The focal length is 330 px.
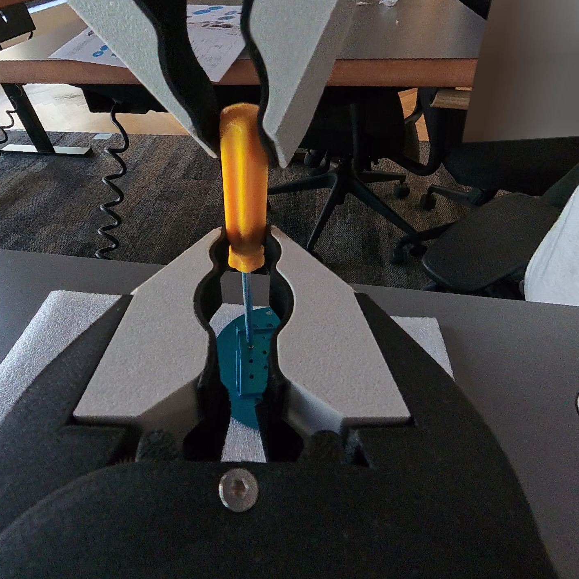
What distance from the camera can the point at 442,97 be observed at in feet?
1.604

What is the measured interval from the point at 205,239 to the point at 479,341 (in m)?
0.191

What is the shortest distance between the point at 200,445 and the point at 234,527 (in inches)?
5.59

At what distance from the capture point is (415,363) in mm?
80

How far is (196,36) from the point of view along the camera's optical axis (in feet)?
1.436

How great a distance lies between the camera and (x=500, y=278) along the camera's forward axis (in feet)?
1.305

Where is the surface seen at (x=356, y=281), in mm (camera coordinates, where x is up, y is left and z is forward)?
(37, -225, 1193)

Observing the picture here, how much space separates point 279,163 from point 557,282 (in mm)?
322

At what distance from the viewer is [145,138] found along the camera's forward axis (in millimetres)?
1839

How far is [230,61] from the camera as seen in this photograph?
39.8 centimetres

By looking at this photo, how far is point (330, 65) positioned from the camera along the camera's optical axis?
0.075 metres

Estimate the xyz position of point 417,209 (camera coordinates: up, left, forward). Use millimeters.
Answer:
(358, -536, 1465)

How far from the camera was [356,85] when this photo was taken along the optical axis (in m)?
0.422

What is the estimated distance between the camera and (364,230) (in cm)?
137.1

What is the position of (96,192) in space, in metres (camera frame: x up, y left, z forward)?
(0.485, 0.960, 1.477)

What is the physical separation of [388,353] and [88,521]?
0.065 metres
